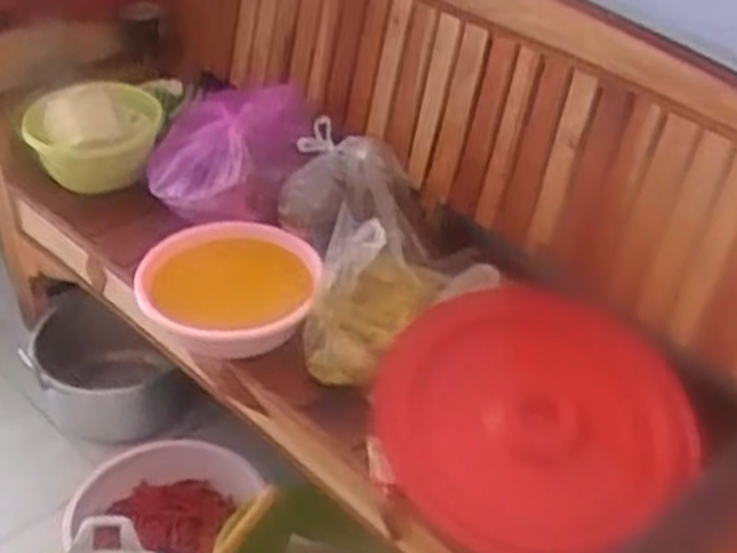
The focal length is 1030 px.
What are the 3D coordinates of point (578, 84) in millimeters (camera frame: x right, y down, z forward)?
(272, -248, 1321)

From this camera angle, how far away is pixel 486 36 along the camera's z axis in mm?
1304

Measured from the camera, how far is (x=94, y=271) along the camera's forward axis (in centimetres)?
155.2

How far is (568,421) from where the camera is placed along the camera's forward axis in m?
1.25

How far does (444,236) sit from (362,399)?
274mm

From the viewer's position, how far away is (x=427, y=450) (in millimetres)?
1236

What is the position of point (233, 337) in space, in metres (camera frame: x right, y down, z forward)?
(-0.171, 0.077, 1.301)

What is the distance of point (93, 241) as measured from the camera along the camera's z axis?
4.981ft

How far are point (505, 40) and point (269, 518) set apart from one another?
2.532 ft

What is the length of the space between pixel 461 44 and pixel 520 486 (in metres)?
0.57

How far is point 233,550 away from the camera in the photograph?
151.5 cm

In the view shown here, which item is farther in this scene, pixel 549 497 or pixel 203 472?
pixel 203 472

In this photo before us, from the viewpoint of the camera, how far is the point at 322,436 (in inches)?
51.72

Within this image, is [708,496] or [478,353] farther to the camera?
[478,353]

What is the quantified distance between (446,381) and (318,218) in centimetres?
29.4

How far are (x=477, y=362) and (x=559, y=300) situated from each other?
0.602ft

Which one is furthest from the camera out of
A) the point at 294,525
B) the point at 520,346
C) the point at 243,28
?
the point at 243,28

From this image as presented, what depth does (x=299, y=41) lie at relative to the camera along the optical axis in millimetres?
1624

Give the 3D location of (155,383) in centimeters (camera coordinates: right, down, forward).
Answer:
(-35.6, 17.8, 171.9)

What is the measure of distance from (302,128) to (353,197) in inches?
4.64

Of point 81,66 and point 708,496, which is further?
point 81,66

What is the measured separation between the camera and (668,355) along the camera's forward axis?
1.37 m

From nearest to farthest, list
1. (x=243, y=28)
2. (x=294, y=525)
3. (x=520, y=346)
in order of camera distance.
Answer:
(x=520, y=346), (x=294, y=525), (x=243, y=28)
